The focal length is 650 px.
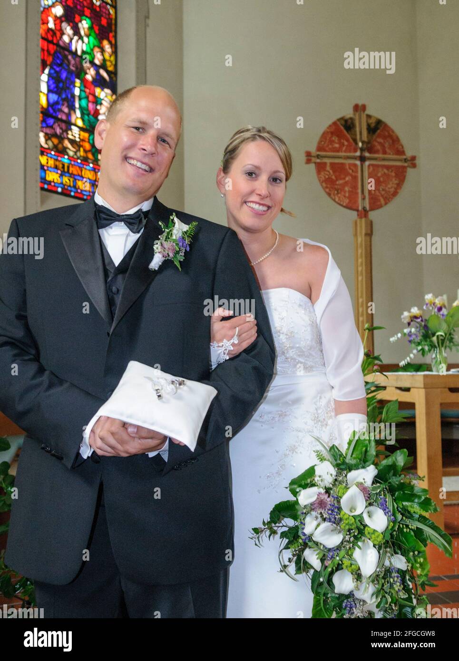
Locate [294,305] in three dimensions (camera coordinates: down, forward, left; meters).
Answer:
(-0.10, 2.51, -0.25)

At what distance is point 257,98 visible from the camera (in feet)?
30.7

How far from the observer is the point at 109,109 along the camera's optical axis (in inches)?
74.3

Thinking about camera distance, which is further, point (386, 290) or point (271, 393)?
point (386, 290)

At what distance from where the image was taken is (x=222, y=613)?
5.72 ft

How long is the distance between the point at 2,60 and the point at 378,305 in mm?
6074

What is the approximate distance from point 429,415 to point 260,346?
343cm

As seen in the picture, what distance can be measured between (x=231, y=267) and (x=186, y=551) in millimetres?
750

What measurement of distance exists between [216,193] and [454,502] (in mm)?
5155

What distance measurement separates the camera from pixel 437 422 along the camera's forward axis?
4.80 meters

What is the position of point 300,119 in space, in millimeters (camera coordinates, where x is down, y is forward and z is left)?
(-2959, 9125, -992)

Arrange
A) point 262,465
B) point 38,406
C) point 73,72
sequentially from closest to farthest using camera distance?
point 38,406, point 262,465, point 73,72

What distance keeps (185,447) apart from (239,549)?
86 centimetres

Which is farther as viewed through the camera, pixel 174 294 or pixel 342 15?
pixel 342 15

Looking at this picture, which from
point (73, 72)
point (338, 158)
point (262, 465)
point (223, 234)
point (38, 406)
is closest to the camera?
point (38, 406)

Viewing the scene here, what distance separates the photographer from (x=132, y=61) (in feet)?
26.4

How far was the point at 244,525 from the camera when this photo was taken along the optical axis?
90.0 inches

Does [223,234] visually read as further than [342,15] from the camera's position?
No

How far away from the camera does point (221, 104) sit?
9.13 meters

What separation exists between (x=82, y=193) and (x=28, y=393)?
5.91 m

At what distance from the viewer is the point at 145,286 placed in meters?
1.67

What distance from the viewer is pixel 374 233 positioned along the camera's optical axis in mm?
9859

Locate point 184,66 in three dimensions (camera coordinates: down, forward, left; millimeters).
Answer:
(-3682, 9086, 623)
